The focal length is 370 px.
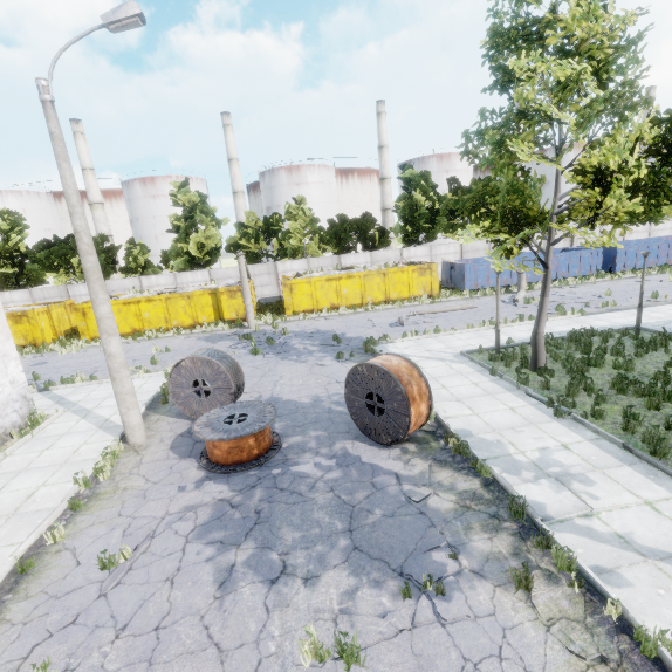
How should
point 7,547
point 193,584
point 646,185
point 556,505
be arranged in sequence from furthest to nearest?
point 646,185
point 7,547
point 556,505
point 193,584

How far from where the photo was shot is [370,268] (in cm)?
2885

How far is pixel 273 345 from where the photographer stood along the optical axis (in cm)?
1921

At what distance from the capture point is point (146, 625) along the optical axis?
516cm

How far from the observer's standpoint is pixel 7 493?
871 centimetres

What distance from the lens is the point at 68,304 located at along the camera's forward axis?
28931 mm

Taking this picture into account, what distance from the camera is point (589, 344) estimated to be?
13731mm

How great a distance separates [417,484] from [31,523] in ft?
25.9

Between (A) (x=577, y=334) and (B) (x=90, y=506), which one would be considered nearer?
(B) (x=90, y=506)

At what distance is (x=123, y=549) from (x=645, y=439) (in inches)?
417

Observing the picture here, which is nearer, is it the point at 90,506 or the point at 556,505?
the point at 556,505

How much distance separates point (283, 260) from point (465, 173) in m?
44.5

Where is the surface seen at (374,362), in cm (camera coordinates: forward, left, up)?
(881, -90, -63)

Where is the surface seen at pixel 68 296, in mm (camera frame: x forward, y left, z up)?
(31784, 22588, 3292)

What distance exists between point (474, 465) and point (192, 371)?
26.5ft

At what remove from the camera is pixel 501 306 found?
23.4 meters

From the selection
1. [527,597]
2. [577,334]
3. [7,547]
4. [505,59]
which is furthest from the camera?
[577,334]

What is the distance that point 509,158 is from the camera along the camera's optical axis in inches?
448

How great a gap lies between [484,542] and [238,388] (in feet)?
26.1

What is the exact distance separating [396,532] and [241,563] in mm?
2611

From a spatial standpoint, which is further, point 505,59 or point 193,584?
point 505,59

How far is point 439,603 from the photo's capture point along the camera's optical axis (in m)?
4.99

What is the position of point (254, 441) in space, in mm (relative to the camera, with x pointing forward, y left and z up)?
(8881, 1936, -2528)
